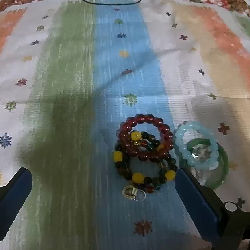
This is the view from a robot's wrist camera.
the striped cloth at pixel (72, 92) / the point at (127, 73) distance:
9.5 centimeters
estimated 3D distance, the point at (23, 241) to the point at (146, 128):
21.8 centimeters
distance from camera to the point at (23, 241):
14.9 centimeters
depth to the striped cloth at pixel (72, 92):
26.1 centimeters
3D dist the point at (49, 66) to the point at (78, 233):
27.2 centimeters
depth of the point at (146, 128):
24.1 centimeters
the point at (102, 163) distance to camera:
21.3 centimeters
